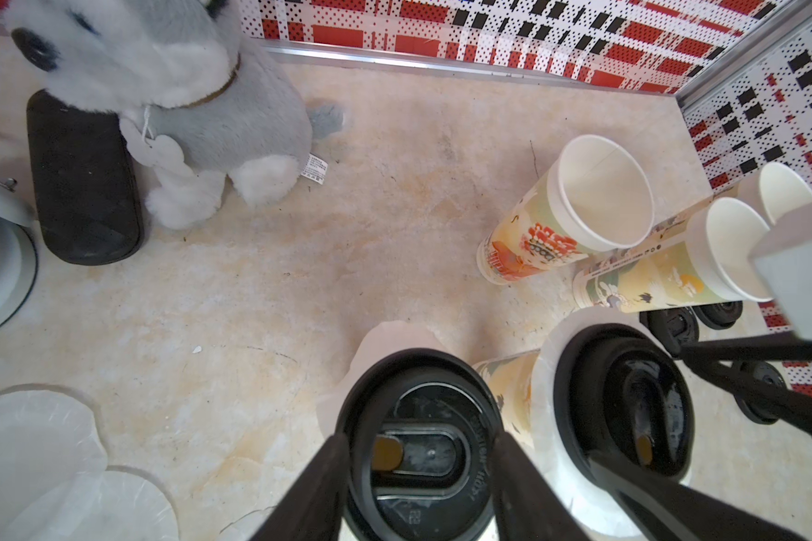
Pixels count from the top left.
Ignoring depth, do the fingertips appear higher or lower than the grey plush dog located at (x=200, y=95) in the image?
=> lower
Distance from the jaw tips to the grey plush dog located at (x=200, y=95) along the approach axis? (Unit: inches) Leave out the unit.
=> 7
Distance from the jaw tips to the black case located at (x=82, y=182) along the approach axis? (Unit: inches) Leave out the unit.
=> 8
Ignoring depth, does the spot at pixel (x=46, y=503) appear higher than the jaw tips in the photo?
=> no
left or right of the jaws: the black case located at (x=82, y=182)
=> left
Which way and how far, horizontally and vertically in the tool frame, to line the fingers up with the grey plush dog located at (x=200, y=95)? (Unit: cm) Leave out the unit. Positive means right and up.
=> -14, 9
